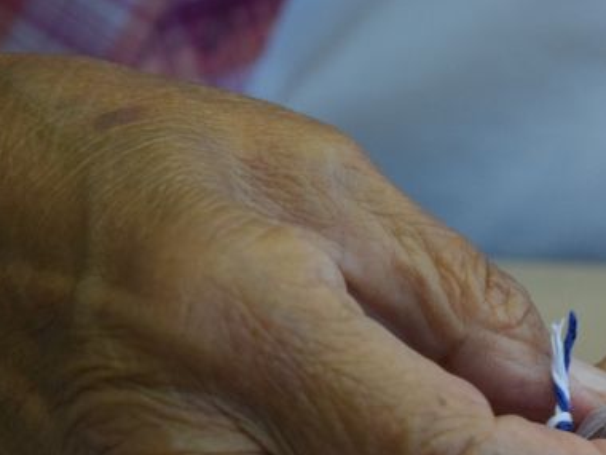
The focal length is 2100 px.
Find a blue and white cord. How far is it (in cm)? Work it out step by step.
Pixel: (562, 371)
Endpoints: (560, 428), (571, 312)
Apparent size = √((571 − 560)² + (428 − 312)²) = 117 px
True size ≈ 2.0 cm
Depth = focal length × true size / apparent size = 2100 × 2.0 / 117 = 35.9 cm
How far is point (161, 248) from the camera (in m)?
0.334
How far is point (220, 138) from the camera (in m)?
0.357
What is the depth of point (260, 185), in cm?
35.5
